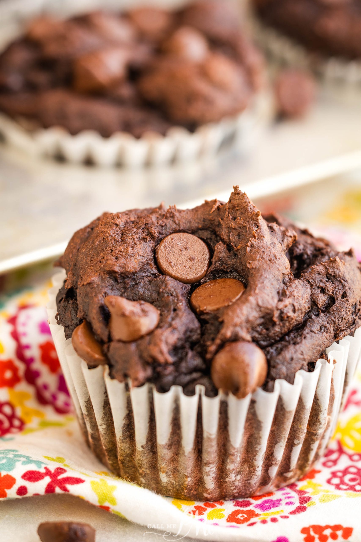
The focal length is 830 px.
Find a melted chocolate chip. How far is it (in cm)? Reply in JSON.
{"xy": [239, 368], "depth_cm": 16.4}
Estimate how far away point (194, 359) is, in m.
0.17
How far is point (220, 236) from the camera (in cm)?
18.6
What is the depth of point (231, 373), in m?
0.16
